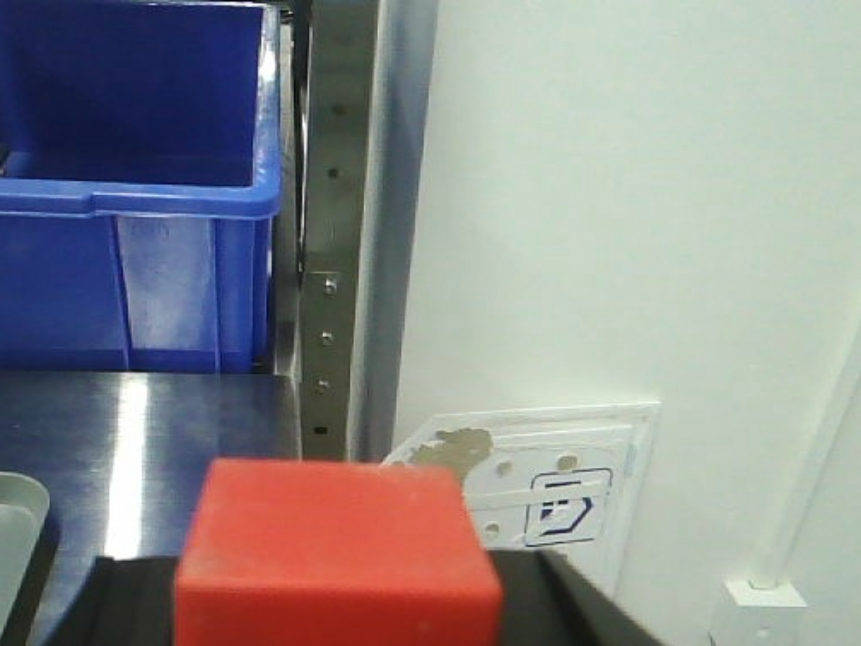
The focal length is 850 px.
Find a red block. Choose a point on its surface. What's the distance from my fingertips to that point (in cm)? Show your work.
Where the fingertips would meet: pixel (323, 592), depth ≈ 12.0 cm
Red block: pixel (340, 590), depth ≈ 8.7 cm
Forward = object depth − fingertip depth = 8.7 − 12.0 = -3.3 cm
Right of the fingertips ≈ 0.2 cm
Down from the fingertips ≈ -0.9 cm
Total distance = √(forward² + right² + down²) = √((-3.3)² + 0.2² + (-0.9)²) = 3.4 cm
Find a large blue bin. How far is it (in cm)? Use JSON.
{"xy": [115, 255], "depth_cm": 56.3}
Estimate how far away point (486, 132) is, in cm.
75.2
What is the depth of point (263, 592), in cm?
8.6
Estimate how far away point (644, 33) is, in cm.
71.0
